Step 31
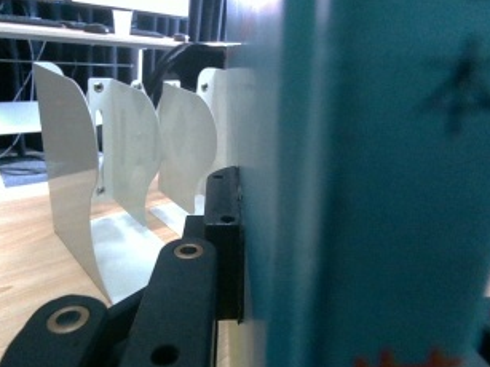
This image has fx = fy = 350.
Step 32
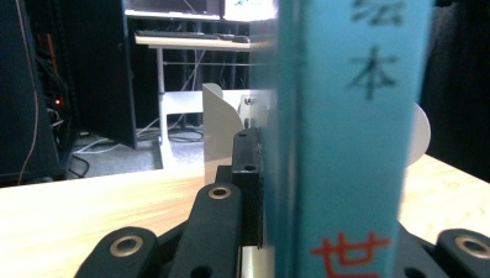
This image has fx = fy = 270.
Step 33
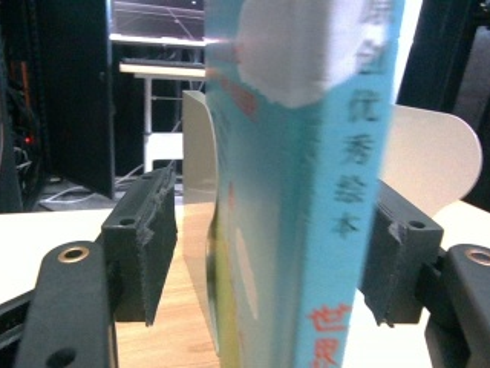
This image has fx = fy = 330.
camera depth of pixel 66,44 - 4.8 ft.
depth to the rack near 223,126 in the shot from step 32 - 0.8 ft.
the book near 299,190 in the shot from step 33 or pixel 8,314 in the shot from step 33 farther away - Pixel 8,314 in the shot from step 33.
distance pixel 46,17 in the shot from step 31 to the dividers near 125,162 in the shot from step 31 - 5.2 ft.
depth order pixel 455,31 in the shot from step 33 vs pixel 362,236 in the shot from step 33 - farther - Pixel 455,31 in the shot from step 33.
